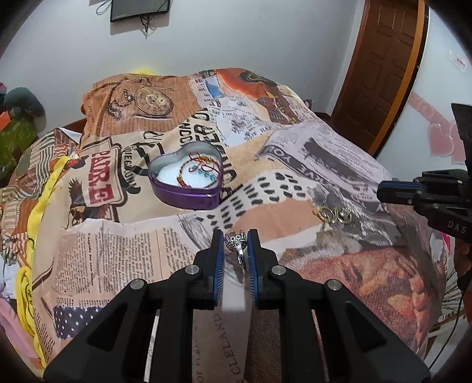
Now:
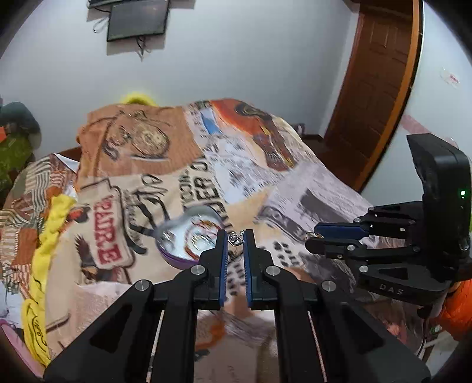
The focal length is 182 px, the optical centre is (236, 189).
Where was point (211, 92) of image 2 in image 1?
[217, 67]
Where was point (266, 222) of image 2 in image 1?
[267, 157]
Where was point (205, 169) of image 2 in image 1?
[206, 119]
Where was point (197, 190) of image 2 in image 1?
[196, 135]
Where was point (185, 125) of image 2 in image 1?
[188, 90]
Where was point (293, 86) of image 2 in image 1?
[299, 63]
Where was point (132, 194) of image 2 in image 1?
[132, 145]
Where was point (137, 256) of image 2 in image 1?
[129, 195]
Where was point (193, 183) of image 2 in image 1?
[193, 129]
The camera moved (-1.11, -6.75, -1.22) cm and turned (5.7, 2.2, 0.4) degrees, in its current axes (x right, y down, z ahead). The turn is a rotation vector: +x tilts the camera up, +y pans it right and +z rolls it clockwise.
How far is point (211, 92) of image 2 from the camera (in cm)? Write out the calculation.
In image 1: (217, 67)
Lens distortion: too large to triangulate
Depth by eye ≈ 126.8 cm
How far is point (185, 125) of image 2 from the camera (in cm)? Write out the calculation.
In image 1: (188, 90)
Lens distortion: too large to triangulate
Depth by eye ≈ 62.9 cm
